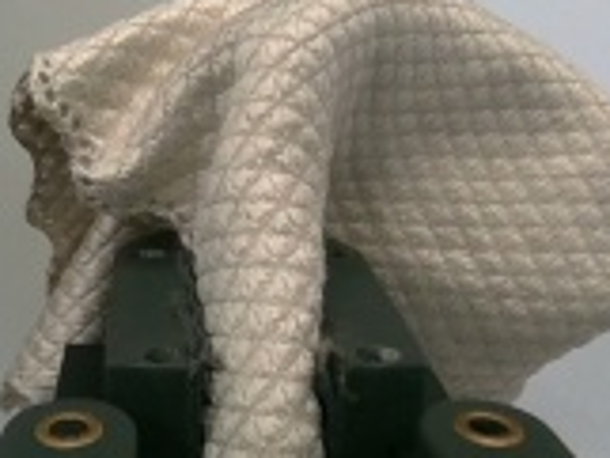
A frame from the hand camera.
Need the closer of pixel x=358, y=191 and pixel x=168, y=395 to the camera.
pixel x=168, y=395
Tell me the distance from the camera to pixel x=414, y=229. I need it in millimeters.
107 mm
Distance of pixel x=426, y=270 from the lens, in millimeters?
108 mm
When you look at this picture and think about how far things are from the camera, which would you say is nearer, pixel x=471, y=35 or pixel x=138, y=361?
pixel x=138, y=361
